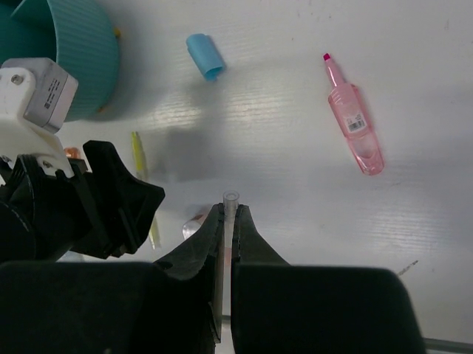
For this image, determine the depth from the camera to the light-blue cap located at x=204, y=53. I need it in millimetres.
279 mm
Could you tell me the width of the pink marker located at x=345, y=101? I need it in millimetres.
26 mm
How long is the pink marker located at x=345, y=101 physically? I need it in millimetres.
118 mm
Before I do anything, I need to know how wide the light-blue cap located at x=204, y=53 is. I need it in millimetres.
26 mm
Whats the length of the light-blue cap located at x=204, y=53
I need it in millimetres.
44 mm
